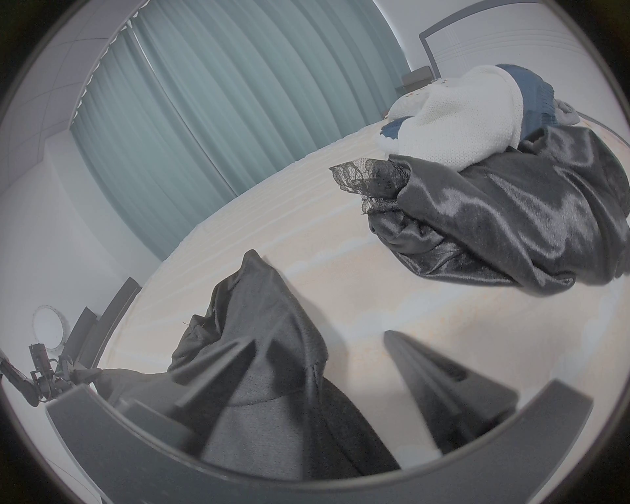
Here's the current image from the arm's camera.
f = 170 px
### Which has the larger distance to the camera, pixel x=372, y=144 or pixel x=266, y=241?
That's pixel x=372, y=144.

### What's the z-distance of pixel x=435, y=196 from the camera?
It's about 8cm away.

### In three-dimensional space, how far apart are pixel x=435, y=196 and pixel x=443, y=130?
About 7cm apart.

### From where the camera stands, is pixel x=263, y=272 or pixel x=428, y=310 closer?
Pretty sure it's pixel x=428, y=310.

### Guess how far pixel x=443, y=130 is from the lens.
The camera is 9cm from pixel x=443, y=130.

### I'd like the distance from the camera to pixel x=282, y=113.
Roughly 102cm.

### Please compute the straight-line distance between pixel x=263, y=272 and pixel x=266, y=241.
About 8cm.

